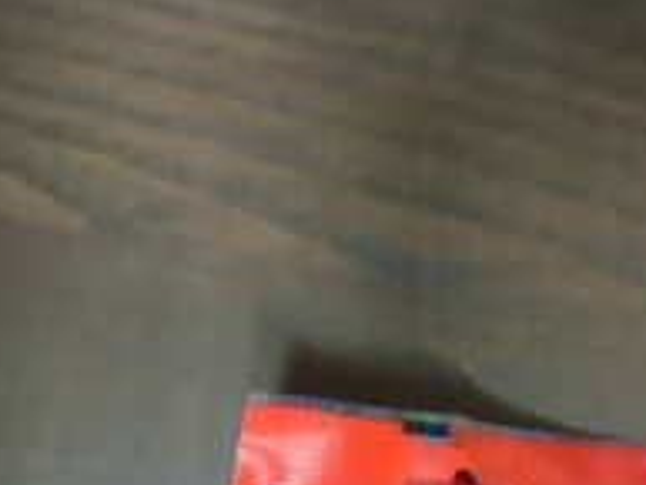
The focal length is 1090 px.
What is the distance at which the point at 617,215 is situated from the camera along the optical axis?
0.975ft

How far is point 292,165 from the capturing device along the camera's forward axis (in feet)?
1.005

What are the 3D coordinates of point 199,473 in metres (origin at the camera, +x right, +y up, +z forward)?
(-0.032, -0.061, 0.291)

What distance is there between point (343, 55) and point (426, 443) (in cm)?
11.3

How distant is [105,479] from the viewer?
0.960 feet

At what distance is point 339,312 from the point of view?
0.297m

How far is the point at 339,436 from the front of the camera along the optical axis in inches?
10.48

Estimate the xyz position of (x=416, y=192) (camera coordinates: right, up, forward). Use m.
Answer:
(0.027, 0.014, 0.303)

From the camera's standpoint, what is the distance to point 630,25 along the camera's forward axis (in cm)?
30.8

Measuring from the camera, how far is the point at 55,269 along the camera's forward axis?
1.000 ft

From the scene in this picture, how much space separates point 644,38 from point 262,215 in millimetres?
120

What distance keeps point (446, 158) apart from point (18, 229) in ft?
0.384

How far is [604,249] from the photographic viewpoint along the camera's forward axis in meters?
0.296

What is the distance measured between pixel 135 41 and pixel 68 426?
10.7 centimetres

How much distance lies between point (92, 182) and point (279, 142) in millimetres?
52

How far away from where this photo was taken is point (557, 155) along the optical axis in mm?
302

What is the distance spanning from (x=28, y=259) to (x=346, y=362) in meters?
0.089

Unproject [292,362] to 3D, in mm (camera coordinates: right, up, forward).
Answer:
(-7, -33, 295)
